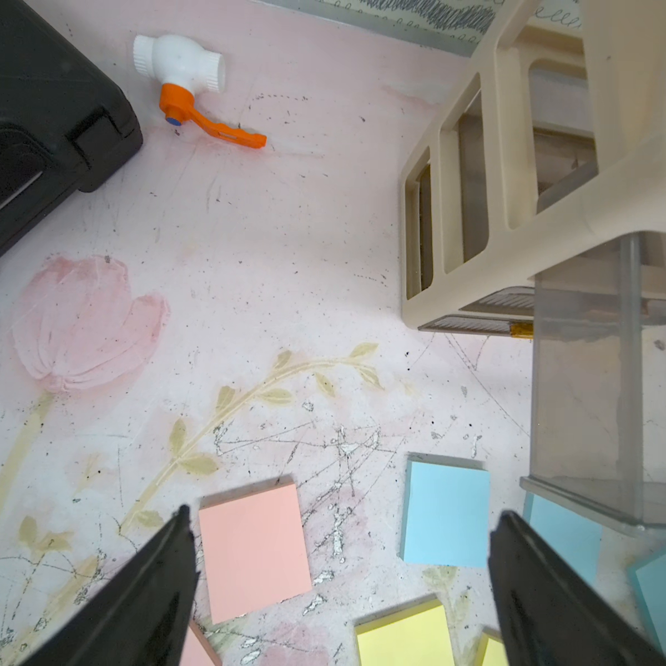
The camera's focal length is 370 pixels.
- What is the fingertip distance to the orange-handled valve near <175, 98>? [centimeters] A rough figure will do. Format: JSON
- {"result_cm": 36}
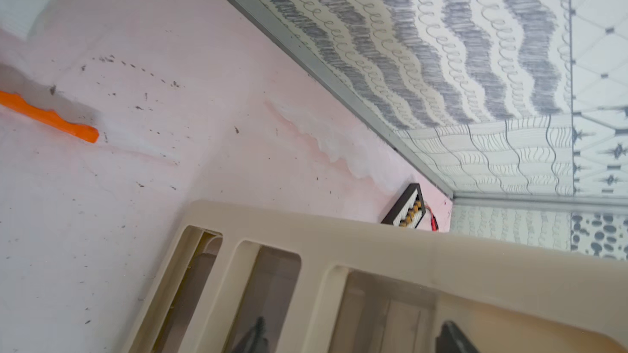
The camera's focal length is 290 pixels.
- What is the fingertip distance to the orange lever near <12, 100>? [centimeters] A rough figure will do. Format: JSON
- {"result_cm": 22}
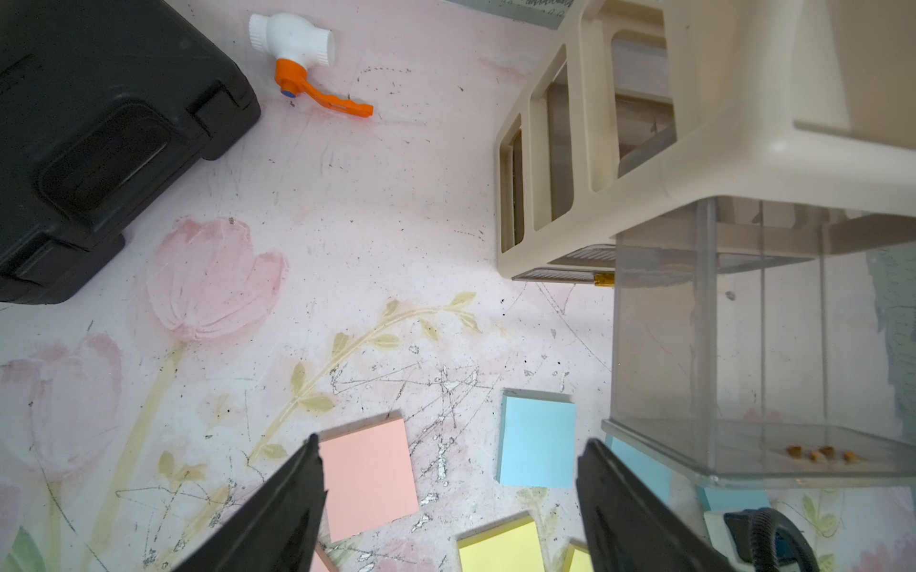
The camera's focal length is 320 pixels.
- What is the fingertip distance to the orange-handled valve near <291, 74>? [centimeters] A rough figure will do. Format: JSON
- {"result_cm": 35}
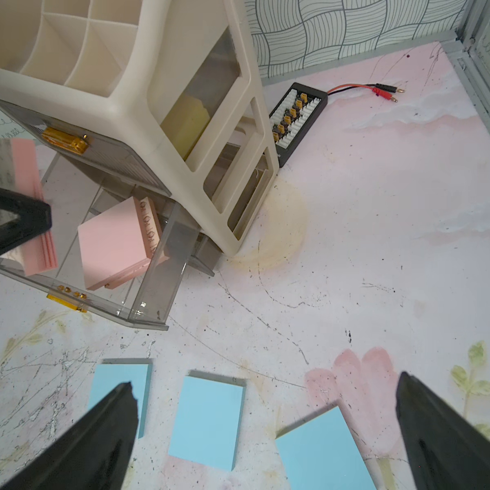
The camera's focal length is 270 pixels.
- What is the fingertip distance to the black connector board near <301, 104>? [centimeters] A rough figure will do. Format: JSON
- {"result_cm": 45}
